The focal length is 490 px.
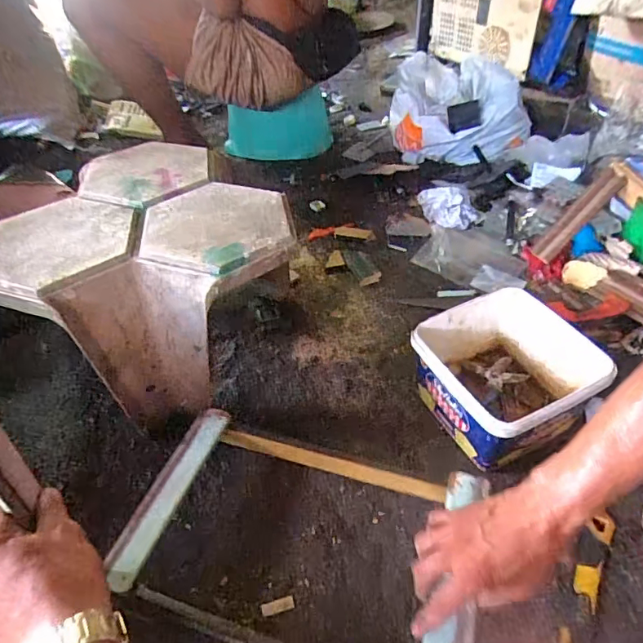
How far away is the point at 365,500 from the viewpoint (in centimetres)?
61.5

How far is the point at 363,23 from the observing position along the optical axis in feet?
6.794

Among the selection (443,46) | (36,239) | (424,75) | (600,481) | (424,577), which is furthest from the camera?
(443,46)

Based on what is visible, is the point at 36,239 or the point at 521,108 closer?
the point at 36,239

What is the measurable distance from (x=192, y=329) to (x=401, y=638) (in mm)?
422

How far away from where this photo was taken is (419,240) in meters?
1.012

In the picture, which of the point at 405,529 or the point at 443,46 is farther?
the point at 443,46

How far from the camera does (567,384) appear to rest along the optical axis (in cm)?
67.5

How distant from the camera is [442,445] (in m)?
0.662

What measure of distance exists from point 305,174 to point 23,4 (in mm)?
783

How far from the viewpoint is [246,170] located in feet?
4.179

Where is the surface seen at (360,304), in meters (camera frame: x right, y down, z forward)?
(0.071, -0.031, 0.889)

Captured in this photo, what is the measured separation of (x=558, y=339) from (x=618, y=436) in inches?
10.83

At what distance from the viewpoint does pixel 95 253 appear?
0.576m

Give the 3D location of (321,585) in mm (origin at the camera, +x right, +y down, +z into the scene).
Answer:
(0, 299, 549)

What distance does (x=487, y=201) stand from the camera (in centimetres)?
101.6

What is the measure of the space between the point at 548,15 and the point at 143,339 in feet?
3.636

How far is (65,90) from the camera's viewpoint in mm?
1326

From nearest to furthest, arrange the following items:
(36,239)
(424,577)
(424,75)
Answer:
(424,577) → (36,239) → (424,75)

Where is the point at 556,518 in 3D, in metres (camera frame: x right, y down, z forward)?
(0.202, 0.169, 0.417)

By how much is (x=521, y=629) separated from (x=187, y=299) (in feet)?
1.703

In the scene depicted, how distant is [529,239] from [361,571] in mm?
670

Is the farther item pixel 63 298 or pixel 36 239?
pixel 36 239
